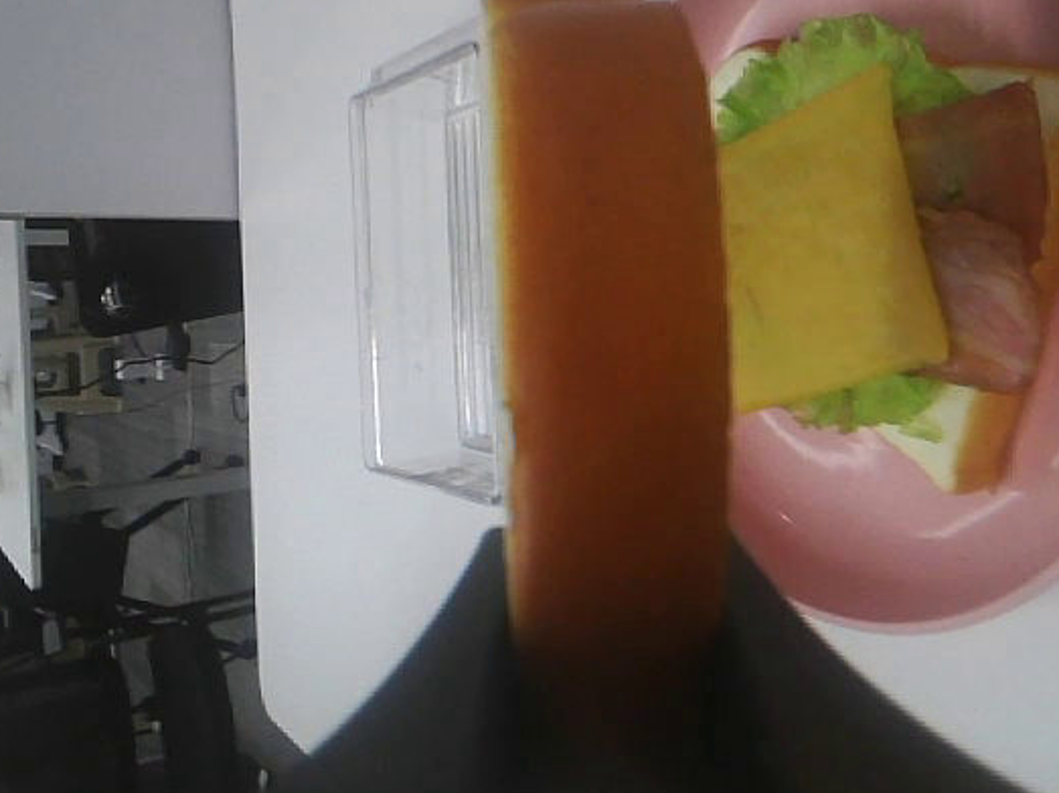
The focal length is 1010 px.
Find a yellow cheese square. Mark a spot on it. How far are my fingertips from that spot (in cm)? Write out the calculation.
Where the fingertips would meet: at (587, 593), depth ≈ 12.0 cm
Yellow cheese square: at (835, 306), depth ≈ 27.3 cm
Ahead = object depth − fingertip depth = 27.3 − 12.0 = 15.3 cm
Right of the fingertips ≈ 6.7 cm
Down from the fingertips ≈ -3.8 cm
Straight-line distance = √(ahead² + right² + down²) = √(15.3² + 6.7² + (-3.8)²) = 17.1 cm
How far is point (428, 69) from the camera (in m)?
0.424
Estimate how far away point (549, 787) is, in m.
0.090
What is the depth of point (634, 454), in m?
0.081
